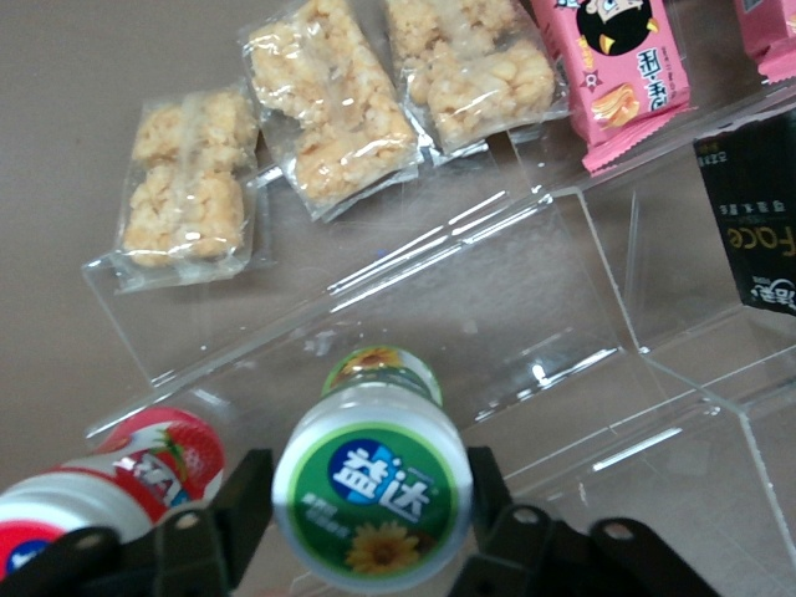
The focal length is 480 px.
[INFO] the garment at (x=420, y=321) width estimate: Not visible
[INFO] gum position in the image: (x=374, y=499)
